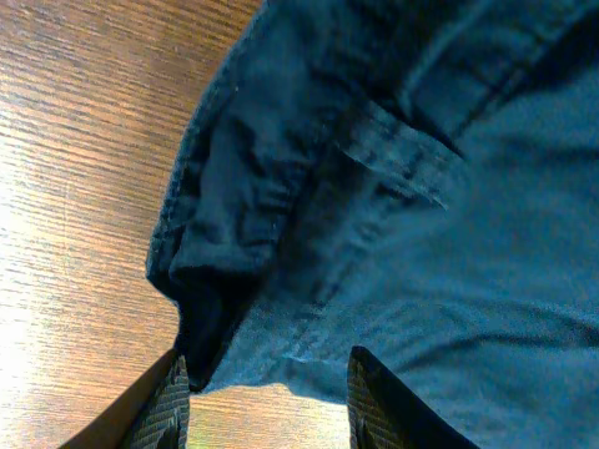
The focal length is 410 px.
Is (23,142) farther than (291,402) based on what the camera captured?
No

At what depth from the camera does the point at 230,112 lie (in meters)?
0.106

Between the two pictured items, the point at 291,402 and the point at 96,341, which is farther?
the point at 291,402

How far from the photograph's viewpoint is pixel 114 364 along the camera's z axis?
0.148 meters

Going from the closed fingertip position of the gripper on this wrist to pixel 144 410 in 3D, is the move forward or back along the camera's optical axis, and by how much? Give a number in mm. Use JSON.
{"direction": "back", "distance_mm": 32}

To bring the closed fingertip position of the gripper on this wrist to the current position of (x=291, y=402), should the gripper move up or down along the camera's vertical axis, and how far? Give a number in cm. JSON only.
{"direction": "down", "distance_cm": 4.3}

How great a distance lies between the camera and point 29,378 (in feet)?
0.480

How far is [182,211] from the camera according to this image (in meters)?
0.116

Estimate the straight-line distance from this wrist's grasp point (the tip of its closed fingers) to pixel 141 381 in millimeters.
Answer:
31

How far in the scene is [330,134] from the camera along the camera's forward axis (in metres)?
0.115

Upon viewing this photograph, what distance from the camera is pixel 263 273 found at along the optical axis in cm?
13.3

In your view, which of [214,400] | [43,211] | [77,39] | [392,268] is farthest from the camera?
[214,400]

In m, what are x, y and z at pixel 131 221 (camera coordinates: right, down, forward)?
(-0.050, -0.001, 0.118)

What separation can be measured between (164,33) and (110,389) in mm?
134

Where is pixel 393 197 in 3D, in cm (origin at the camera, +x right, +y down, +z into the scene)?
(2.9, -0.8, 12.6)

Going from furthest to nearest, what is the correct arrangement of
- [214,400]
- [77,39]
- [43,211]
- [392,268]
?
[214,400]
[392,268]
[43,211]
[77,39]

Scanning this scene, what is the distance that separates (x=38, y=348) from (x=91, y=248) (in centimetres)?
5.1

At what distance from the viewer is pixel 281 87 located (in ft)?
0.344

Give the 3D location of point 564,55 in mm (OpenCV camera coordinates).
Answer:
(71, -45, 113)

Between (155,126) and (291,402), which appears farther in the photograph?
(291,402)

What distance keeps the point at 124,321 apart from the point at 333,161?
0.090 m

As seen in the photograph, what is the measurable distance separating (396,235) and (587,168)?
6.2cm

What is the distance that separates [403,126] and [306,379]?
0.344 feet

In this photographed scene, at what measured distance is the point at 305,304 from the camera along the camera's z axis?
0.461ft

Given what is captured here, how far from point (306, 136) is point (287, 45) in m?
0.025

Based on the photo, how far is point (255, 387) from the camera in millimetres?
165

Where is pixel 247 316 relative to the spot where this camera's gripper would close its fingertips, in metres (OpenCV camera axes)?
(-0.010, -0.003, 0.043)
